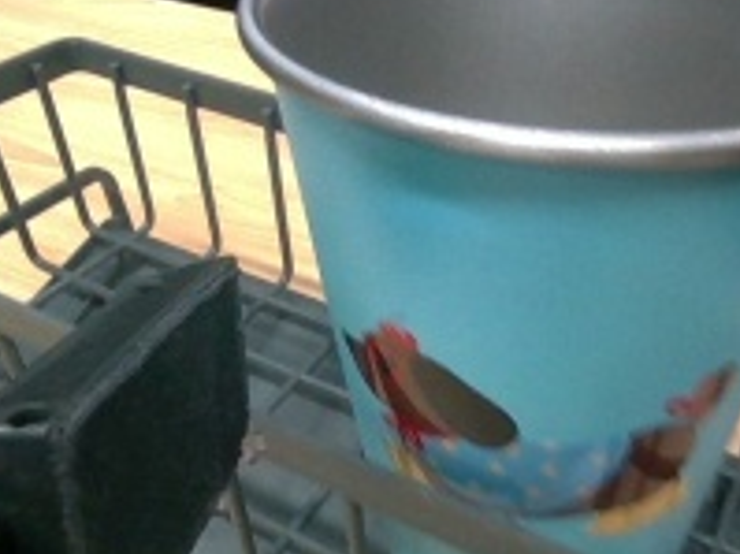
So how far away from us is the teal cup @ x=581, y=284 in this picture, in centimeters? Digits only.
8.3
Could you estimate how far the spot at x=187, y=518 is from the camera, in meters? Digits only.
0.082
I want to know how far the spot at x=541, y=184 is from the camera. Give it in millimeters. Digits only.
76
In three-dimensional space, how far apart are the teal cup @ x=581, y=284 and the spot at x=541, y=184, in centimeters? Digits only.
1.4
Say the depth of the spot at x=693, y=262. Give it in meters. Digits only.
0.081
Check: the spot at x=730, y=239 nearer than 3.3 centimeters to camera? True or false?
false
